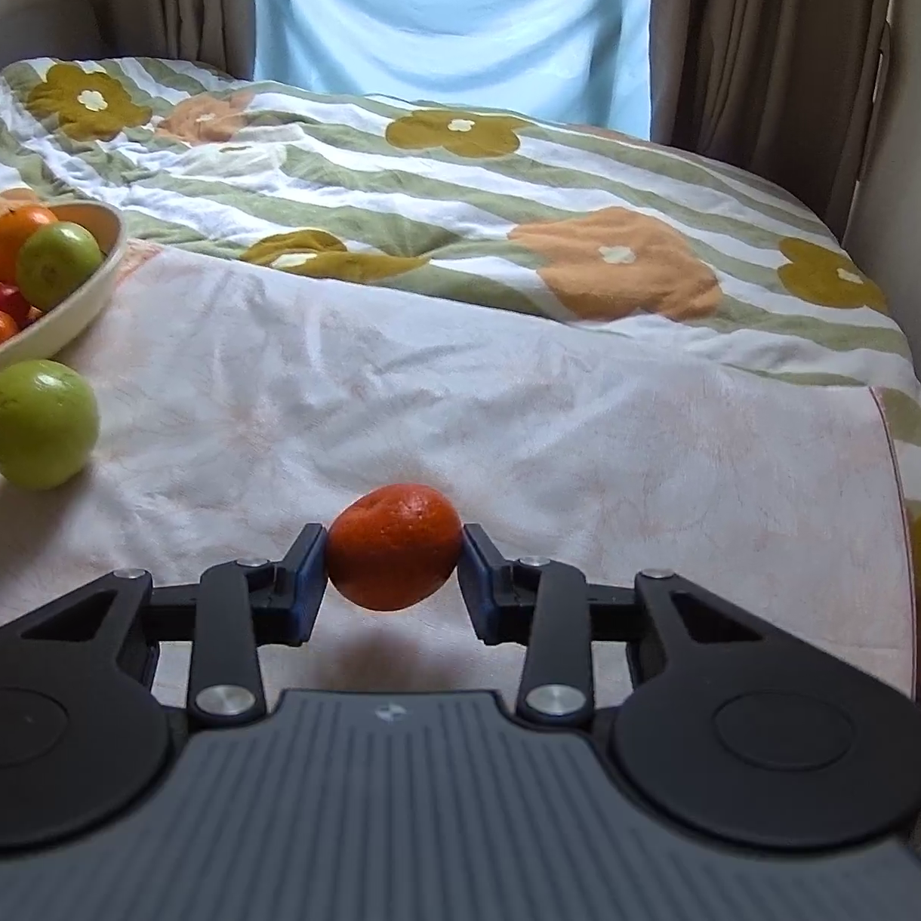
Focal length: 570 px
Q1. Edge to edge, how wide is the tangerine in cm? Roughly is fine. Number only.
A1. 3

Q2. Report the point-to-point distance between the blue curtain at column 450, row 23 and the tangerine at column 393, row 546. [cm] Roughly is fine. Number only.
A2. 152

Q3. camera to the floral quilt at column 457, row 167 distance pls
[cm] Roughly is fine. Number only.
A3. 87

